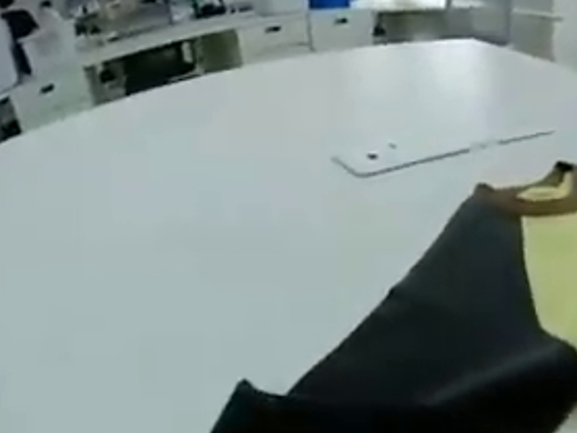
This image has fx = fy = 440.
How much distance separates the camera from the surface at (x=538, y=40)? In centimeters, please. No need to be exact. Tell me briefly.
Roughly 316 cm.
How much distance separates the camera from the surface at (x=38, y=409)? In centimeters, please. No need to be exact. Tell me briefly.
Roughly 20 cm.
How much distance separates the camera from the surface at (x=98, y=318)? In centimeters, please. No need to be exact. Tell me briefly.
Roughly 27 cm.
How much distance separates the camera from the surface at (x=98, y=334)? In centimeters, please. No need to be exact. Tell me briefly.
Roughly 25 cm.
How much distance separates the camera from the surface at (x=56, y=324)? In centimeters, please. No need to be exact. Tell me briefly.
Roughly 27 cm.
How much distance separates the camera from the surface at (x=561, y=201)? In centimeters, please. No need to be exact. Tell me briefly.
Roughly 31 cm.
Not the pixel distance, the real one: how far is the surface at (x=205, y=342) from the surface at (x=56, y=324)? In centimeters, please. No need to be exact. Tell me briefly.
About 12 cm apart.
